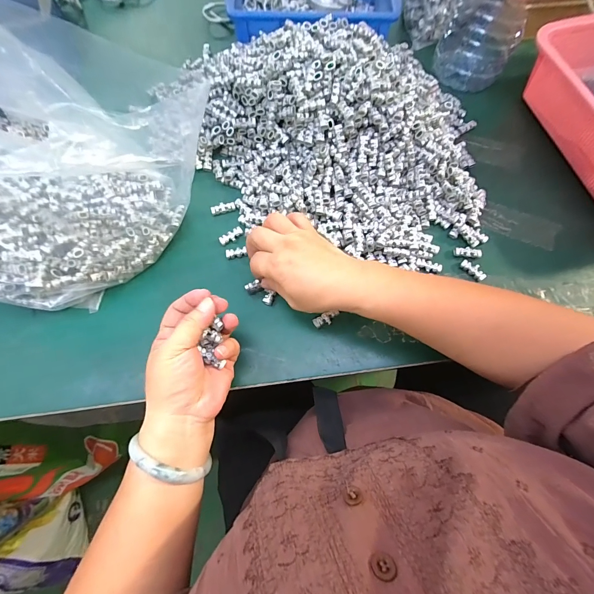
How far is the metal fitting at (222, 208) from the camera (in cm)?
38.9
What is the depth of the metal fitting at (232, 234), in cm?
37.3
